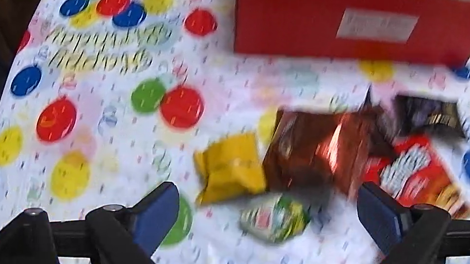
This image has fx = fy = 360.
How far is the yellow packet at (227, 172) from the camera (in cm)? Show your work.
Actual size ≈ 4.9 cm
Edges: (221, 138), (233, 199)
Size in pixels = √((233 − 221)² + (199 − 138)²) = 62 px
Distance = focal length × actual size ÷ size in pixels = 360 × 4.9 ÷ 62 = 28.5 cm
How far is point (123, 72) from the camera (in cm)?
35.2
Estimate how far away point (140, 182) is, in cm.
28.4
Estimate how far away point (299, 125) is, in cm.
27.7
